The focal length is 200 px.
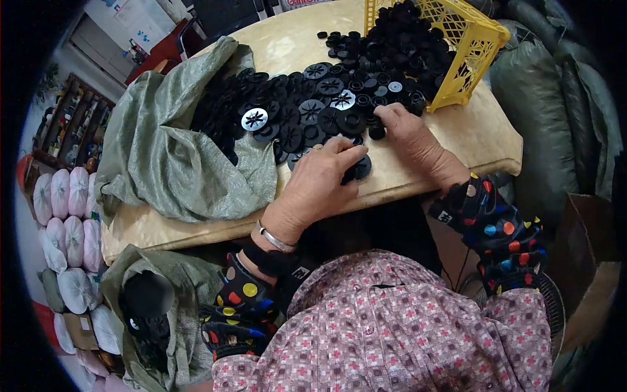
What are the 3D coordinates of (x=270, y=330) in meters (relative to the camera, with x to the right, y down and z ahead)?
(-0.071, 0.173, 0.222)

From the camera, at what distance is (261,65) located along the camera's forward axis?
431 millimetres

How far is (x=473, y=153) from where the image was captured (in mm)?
301

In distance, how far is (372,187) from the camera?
319mm

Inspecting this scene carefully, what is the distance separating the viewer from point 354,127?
324 millimetres

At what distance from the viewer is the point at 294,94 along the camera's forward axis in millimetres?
349

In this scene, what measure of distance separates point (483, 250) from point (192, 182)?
535 mm

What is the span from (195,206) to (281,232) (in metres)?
0.21

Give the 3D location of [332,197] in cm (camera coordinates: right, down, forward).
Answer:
(1.1, -0.5, 23.5)

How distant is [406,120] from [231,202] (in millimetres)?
315

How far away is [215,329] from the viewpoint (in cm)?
18.8

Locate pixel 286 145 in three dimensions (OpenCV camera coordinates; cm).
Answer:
(-6.4, -9.8, 33.7)

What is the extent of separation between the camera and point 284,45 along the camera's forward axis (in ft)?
1.41

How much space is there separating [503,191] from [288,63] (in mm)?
1056

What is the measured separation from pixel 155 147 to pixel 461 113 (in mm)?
749

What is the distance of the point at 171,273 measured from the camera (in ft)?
0.93

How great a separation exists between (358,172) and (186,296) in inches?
15.25

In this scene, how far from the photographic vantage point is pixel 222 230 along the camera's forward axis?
0.35m
